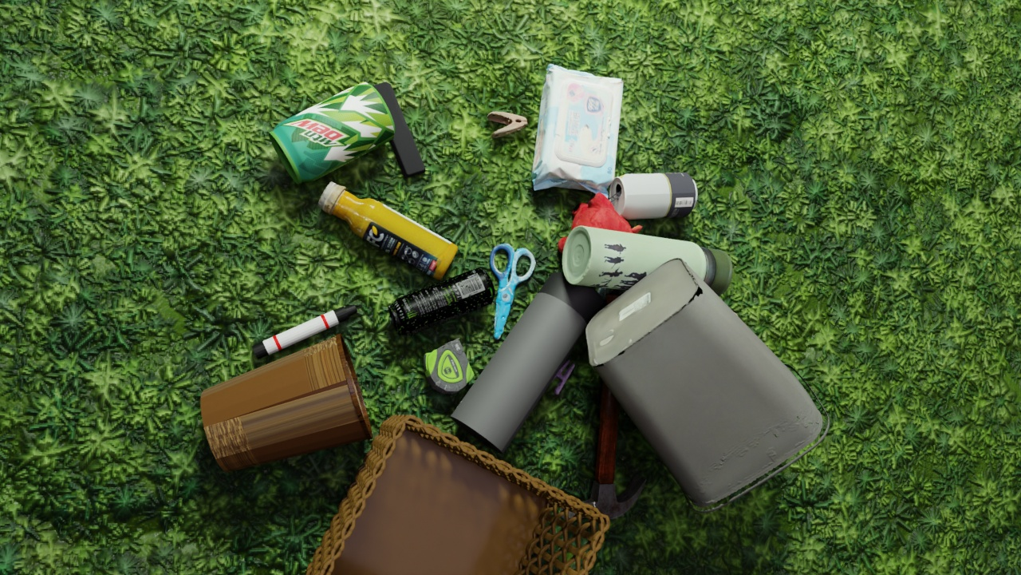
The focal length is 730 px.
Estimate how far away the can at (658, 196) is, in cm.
105.4
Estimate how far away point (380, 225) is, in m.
0.94
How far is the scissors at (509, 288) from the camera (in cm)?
101.0
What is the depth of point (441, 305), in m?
0.94
